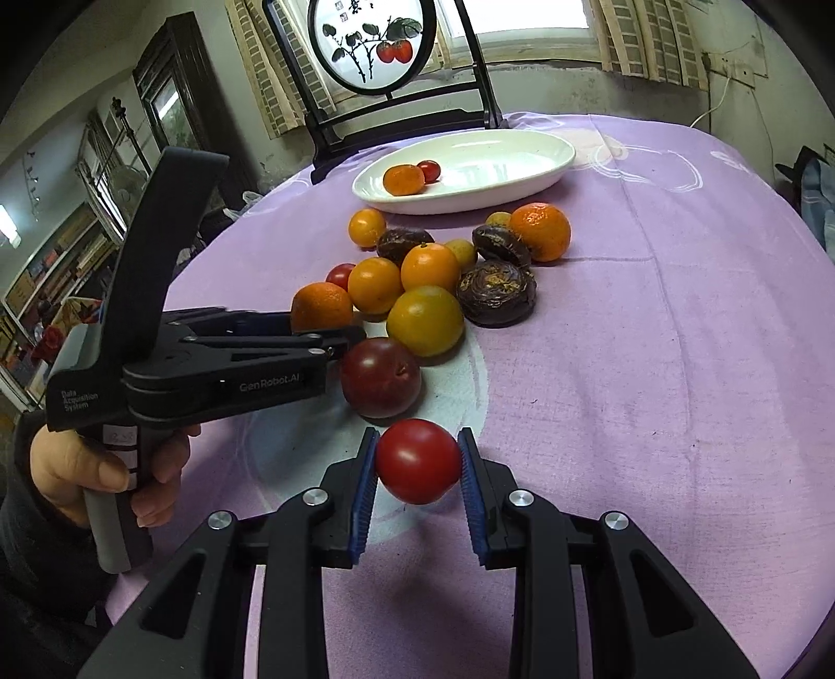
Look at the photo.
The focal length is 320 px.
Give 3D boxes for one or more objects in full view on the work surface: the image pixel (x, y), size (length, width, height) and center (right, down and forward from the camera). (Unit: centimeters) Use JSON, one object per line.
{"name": "dark brown mushroom", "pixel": [494, 293], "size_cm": [4.2, 3.4, 2.2], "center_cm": [4.5, -2.3, 17.8]}

